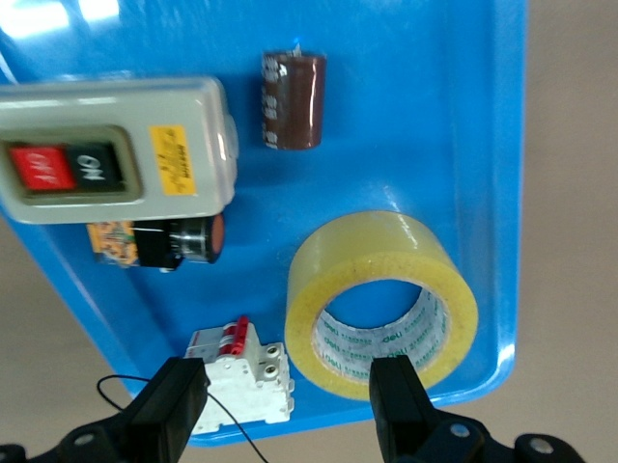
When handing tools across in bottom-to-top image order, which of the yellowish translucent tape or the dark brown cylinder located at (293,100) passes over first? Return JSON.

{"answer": "the yellowish translucent tape"}

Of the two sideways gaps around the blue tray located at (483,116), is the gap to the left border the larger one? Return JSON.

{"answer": "yes"}

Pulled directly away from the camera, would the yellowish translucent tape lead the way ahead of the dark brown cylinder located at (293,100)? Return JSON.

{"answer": "yes"}

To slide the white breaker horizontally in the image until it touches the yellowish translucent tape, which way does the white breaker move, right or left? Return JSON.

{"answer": "right"}

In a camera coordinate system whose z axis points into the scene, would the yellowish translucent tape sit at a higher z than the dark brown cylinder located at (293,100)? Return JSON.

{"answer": "yes"}

